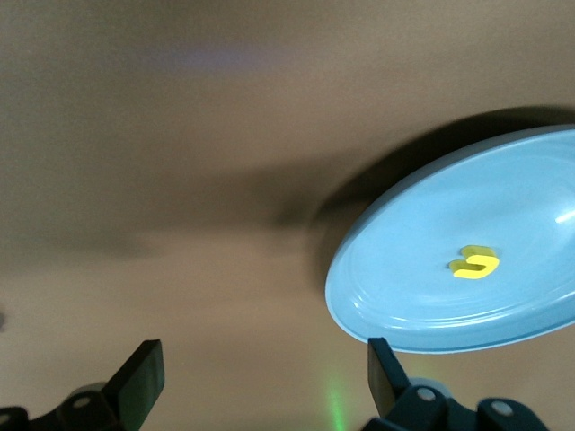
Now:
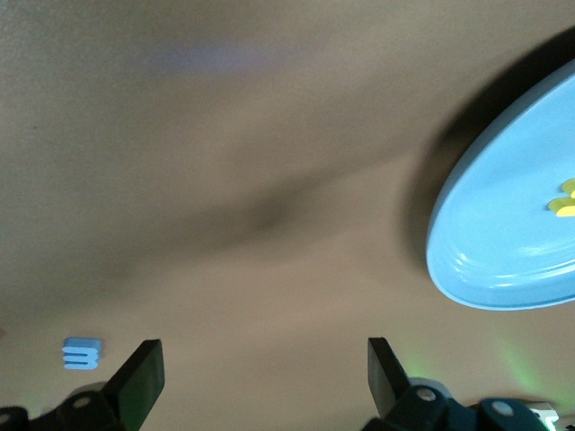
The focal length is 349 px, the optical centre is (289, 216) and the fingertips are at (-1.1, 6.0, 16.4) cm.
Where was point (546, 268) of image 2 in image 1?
[436, 319]
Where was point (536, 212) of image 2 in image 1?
[436, 268]
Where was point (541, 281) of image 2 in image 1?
[429, 330]
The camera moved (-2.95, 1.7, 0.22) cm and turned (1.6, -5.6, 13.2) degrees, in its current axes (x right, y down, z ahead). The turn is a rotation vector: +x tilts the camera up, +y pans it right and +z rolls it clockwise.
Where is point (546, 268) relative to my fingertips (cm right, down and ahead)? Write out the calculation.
Match in image 1: (436, 319)
Lens distortion: small
Corrected for the turn = (436, 319) rotated by (-1.6, 5.6, -13.2) degrees = (502, 293)
Parallax in x = 502 − 546 = -44 px
Pixels from centre = 502 − 289 = 213 px
Depth = (focal length × move right − pixels from centre × move ahead) ÷ parallax = (349 × (-2.95) − 213 × 0.22) ÷ (-44) = (-1029.55 − 46.86) ÷ (-44) = -1076.41 ÷ (-44) = 24.5 cm
Right of the camera ≈ 18.3 cm
Down from the camera ≈ 3.7 cm
From the fingertips = (right, down, depth) − fingertips = (18.3, 3.7, 24.5) − (-1.1, 6.0, 16.4) = (19.4, -2.3, 8.1) cm
Between the fingers? no
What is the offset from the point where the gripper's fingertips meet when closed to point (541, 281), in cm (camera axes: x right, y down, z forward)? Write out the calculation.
Match in image 1: (429, 330)
Lens distortion: small
Corrected for the turn = (429, 330) rotated by (-1.6, 5.6, -13.2) degrees = (497, 306)
Parallax in x = 497 − 541 = -44 px
Pixels from centre = 497 − 289 = 208 px
Depth = (focal length × move right − pixels from centre × move ahead) ÷ parallax = (349 × (-2.95) − 208 × 0.22) ÷ (-44) = (-1029.55 − 45.76) ÷ (-44) = -1075.31 ÷ (-44) = 24.4 cm
Right of the camera ≈ 17.8 cm
Down from the camera ≈ 4.6 cm
From the fingertips = (right, down, depth) − fingertips = (17.8, 4.6, 24.4) − (-1.1, 6.0, 16.4) = (18.9, -1.4, 8.0) cm
Between the fingers? no
